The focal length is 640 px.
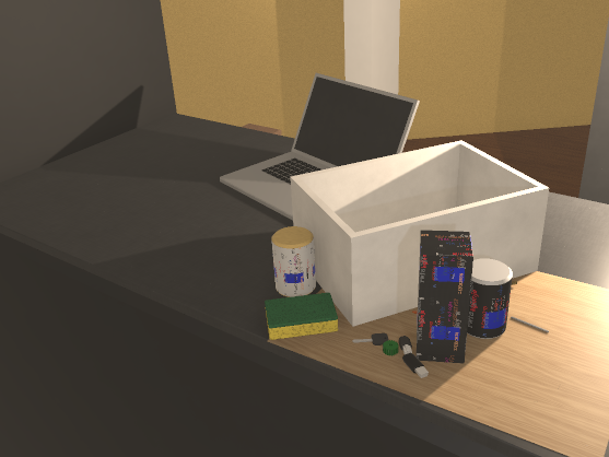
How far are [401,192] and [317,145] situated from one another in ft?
1.388

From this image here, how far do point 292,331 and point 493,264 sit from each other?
0.339 m

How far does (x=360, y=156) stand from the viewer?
1559 millimetres

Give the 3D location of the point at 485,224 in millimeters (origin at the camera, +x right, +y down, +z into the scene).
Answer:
(308, -7, 1087)

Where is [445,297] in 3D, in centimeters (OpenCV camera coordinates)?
(20.3, 10.0, 92.6)

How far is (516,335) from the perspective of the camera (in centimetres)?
103.1

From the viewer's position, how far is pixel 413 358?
38.43 inches

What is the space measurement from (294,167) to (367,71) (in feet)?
4.594

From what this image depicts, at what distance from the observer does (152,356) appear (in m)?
0.725

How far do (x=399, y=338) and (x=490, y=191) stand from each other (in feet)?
1.296

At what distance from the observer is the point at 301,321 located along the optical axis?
1041 millimetres

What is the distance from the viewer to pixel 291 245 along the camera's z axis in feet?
3.609

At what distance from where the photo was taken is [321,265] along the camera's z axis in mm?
1147

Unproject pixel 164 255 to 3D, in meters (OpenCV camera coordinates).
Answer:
(-0.284, 0.054, 1.308)

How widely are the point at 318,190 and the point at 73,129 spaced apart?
36.51 inches

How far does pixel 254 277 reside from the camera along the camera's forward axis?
1220mm

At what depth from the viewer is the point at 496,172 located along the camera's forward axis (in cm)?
121.3
